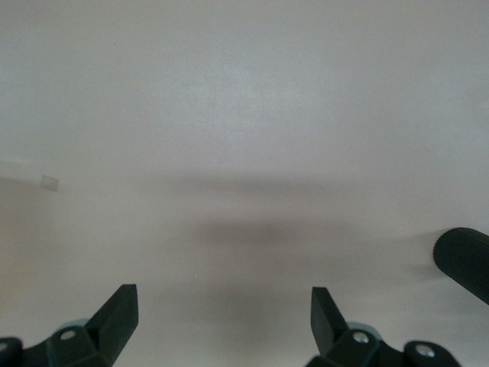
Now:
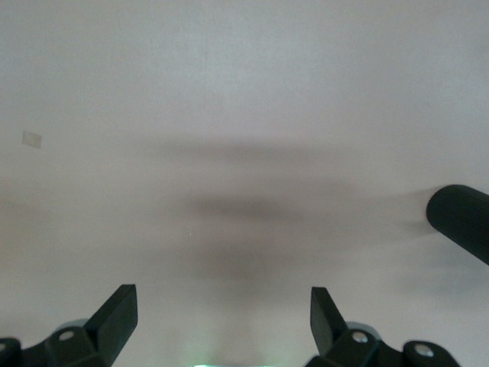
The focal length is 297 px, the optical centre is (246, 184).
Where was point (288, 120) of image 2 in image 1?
[291, 165]
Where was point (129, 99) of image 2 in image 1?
[141, 146]
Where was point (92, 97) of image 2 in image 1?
[107, 145]
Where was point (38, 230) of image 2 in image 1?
[48, 270]
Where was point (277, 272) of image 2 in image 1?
[283, 316]
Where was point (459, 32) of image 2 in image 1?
[451, 84]
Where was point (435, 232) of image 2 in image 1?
[443, 276]
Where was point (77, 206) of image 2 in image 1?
[87, 247]
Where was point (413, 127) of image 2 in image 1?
[414, 171]
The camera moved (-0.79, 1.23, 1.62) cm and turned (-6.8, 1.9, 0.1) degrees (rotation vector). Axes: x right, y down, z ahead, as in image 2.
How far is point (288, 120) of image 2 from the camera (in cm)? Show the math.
Match in image 1: (291, 165)
Lens distortion: small
Without the rotation = (291, 165) rotated by (6.8, -1.9, -0.1) degrees = (281, 129)
Disparity in y = 129 - 120 = 9 px, too small to triangulate
Depth by eye ≈ 48.5 cm
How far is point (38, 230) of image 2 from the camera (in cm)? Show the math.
Match in image 1: (48, 270)
Lens distortion: small
Without the rotation = (48, 270) rotated by (6.8, -1.9, -0.1) degrees = (39, 235)
Disparity in y = 235 - 230 = 5 px, too small to triangulate
Depth by eye ≈ 51.8 cm
